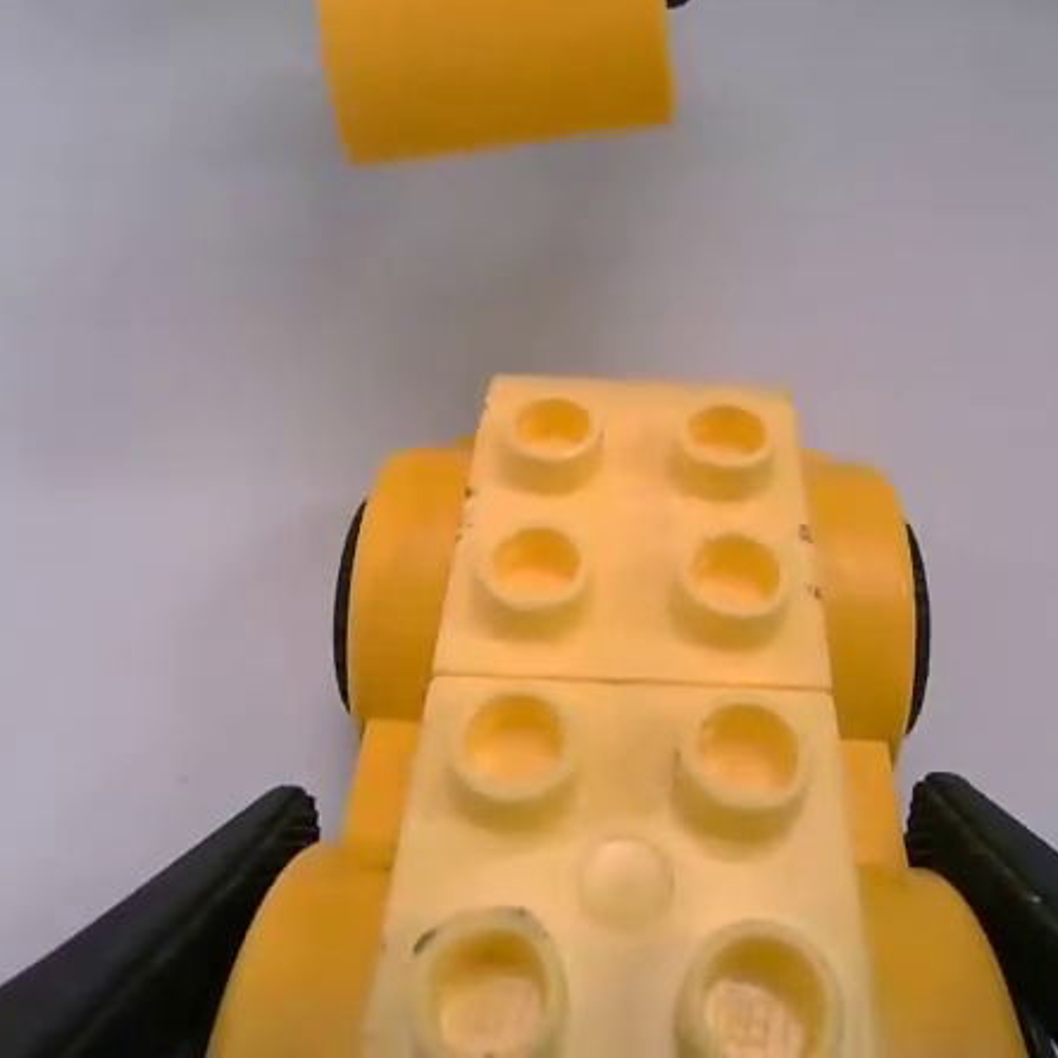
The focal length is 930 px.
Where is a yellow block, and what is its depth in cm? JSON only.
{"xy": [496, 27], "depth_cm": 8.6}
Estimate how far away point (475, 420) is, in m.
0.151
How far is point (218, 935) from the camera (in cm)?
6.7
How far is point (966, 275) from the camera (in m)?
0.180
